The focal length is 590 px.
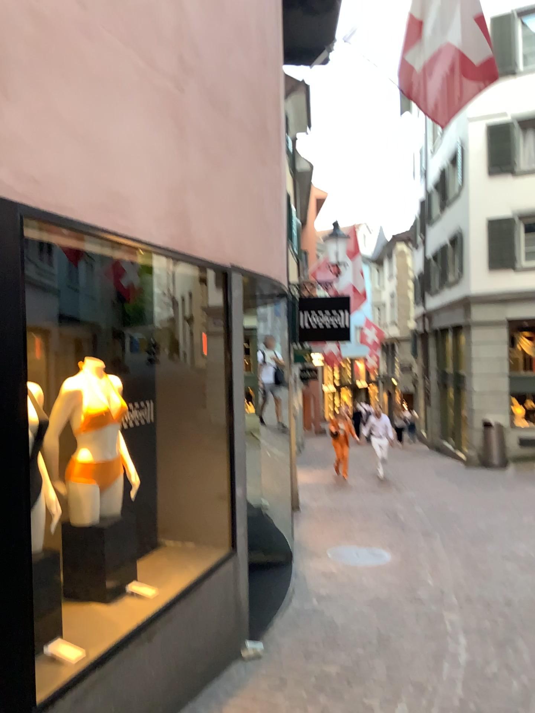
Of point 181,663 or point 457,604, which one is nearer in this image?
point 181,663

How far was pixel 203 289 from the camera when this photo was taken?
12.5ft

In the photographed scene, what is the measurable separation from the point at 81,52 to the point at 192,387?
6.67ft

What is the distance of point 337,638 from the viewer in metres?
3.93

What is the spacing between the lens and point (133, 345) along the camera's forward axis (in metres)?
3.84

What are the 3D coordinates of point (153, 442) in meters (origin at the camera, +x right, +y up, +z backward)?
(-0.76, -0.63, -3.95)

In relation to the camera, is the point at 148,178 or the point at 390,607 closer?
the point at 148,178

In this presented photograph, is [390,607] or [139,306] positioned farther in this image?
[390,607]

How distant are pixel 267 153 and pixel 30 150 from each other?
2.64m

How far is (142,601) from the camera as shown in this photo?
288cm

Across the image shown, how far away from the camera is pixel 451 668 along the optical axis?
3.49 meters

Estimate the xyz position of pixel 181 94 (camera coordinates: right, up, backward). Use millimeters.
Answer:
(-470, 1401, -3260)

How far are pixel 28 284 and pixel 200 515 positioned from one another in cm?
216

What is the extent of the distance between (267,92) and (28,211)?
9.69 ft

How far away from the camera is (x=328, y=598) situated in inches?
184

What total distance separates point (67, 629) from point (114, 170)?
203 cm

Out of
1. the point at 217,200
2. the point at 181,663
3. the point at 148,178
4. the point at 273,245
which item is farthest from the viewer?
the point at 273,245

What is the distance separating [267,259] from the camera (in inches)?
171

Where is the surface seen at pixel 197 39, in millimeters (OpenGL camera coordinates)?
(-403, 1824, -3482)

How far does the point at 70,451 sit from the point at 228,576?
1.25 metres

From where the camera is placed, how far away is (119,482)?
10.5 ft

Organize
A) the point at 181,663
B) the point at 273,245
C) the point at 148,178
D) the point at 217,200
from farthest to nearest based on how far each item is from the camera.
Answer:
1. the point at 273,245
2. the point at 217,200
3. the point at 181,663
4. the point at 148,178

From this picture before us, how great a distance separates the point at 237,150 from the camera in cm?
399
